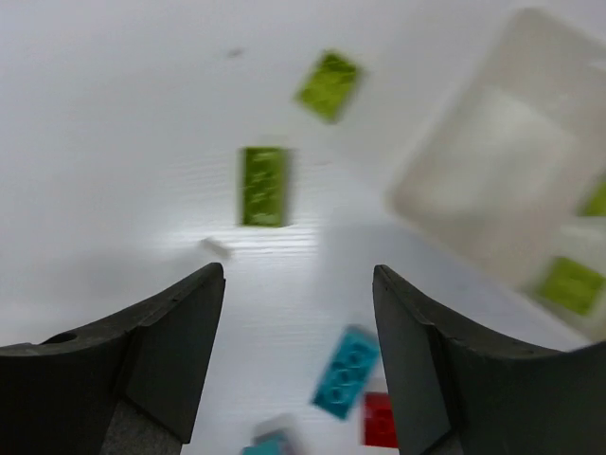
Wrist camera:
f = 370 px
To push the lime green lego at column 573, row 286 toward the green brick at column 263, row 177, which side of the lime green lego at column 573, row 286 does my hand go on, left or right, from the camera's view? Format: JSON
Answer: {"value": "right"}
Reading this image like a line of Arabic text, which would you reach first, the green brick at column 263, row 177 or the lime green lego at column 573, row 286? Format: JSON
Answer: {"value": "the lime green lego"}
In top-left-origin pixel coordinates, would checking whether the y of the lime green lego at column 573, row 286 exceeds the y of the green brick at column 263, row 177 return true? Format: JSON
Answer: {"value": "yes"}
